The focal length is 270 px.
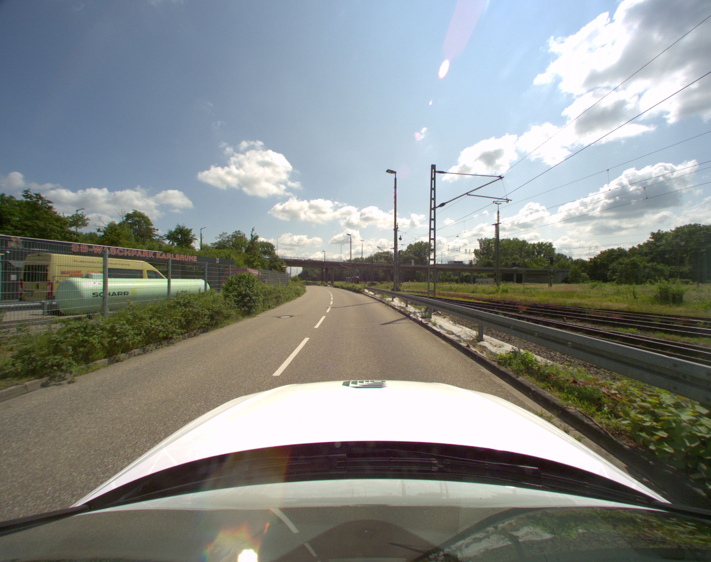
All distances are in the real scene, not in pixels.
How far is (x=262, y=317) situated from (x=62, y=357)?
7218mm

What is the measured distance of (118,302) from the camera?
9.72 meters

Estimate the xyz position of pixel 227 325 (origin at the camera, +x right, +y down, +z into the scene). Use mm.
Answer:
(-4734, 1598, 9449)

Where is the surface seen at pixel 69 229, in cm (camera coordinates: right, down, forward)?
(-3936, -663, 3599)

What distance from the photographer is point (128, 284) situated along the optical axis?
1008cm

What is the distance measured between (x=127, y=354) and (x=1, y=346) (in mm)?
1950

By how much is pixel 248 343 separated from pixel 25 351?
3867mm

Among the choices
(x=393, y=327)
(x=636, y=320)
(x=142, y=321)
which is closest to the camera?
(x=142, y=321)

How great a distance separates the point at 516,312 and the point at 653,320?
5181 millimetres

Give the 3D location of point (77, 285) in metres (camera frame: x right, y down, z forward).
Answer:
(-9.28, 0.21, 8.72)

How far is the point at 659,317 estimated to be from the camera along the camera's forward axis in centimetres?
1270

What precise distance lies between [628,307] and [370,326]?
17.0 metres

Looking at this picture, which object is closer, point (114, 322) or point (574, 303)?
point (114, 322)

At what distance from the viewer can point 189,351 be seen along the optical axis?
5906 millimetres

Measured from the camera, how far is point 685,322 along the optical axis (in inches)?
422

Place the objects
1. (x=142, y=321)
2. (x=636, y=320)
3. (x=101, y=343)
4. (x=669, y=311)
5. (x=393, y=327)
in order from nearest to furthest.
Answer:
(x=101, y=343)
(x=142, y=321)
(x=393, y=327)
(x=636, y=320)
(x=669, y=311)

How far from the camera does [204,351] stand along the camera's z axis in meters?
5.90

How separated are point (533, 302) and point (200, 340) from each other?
2103cm

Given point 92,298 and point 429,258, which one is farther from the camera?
point 429,258

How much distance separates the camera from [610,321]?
1082 cm

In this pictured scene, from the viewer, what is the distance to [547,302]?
21.0 metres

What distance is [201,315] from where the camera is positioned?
8273mm

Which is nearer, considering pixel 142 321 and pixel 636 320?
pixel 142 321
